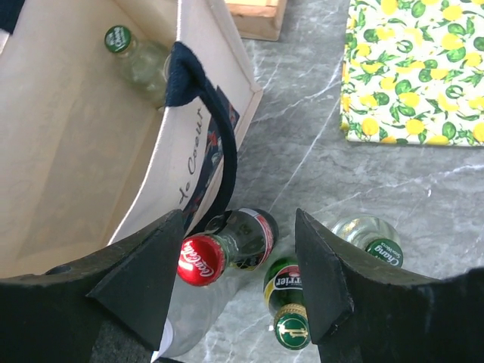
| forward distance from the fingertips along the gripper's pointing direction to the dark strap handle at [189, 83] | 7.0 centimeters |
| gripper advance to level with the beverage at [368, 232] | 4.3 centimeters |
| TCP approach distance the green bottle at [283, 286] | 1.3 centimeters |
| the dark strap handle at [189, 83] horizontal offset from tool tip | 2.9 centimeters left |
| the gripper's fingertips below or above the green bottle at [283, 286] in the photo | above |
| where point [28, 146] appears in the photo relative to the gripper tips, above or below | above |
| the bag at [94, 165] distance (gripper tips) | 27.9 centimeters |
